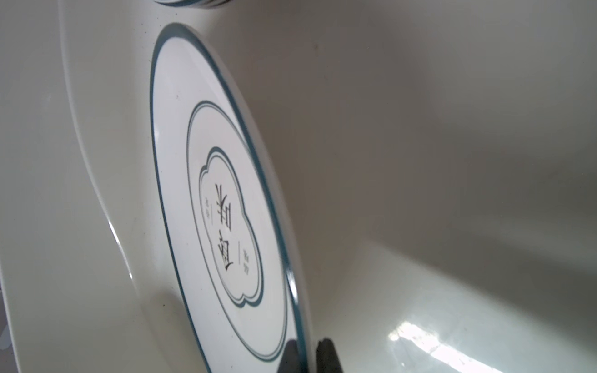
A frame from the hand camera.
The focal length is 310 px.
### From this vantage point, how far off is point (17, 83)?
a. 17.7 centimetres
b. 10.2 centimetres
a

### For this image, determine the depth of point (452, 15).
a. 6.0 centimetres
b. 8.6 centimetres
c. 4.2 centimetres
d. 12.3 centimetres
b

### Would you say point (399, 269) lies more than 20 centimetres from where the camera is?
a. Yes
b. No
b

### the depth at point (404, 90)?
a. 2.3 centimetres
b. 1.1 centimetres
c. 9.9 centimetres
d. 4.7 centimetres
c

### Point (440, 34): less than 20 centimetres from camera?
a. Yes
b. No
a

